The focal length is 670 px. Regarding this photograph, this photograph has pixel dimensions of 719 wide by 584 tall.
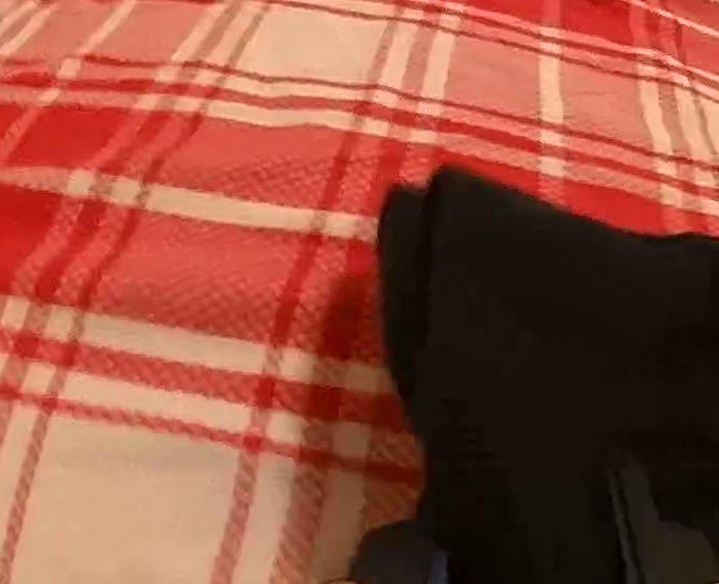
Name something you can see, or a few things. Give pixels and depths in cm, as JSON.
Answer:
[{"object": "red plaid bed", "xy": [229, 55], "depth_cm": 20.8}]

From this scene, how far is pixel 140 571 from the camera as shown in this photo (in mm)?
115

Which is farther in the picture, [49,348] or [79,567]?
[49,348]

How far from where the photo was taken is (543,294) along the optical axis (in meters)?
0.128

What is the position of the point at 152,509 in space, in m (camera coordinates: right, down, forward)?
(-0.043, 0.041, 0.122)

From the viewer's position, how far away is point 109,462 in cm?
12.7

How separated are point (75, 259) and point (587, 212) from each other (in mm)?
135

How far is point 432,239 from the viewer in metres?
0.134

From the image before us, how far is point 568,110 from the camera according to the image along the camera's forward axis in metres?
0.201

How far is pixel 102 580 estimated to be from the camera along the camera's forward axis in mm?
114

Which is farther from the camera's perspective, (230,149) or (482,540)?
(230,149)

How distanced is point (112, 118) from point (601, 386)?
0.156m

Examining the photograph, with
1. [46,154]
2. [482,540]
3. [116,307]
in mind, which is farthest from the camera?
[46,154]

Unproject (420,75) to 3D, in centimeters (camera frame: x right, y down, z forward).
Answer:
(1.8, -7.0, 20.7)

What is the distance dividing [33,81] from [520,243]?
17.3 cm

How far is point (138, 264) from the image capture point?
6.09 inches

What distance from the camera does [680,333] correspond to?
129mm

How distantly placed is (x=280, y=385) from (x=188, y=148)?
0.259 ft
